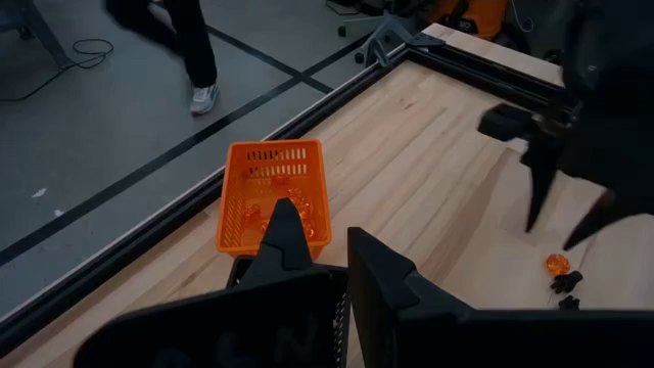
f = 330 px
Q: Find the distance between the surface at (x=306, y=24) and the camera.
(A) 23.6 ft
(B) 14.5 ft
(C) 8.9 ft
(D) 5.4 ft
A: C
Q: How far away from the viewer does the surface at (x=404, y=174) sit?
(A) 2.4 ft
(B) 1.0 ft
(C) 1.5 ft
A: C
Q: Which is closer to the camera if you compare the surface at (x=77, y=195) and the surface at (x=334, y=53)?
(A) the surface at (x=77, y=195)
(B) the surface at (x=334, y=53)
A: A
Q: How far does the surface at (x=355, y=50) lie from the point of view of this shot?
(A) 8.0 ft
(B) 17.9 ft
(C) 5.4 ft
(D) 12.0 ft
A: A
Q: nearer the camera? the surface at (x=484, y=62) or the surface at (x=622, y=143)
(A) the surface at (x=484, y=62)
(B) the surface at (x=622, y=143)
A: B
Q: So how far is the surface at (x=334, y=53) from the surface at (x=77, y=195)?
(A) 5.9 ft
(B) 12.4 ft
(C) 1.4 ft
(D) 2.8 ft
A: A
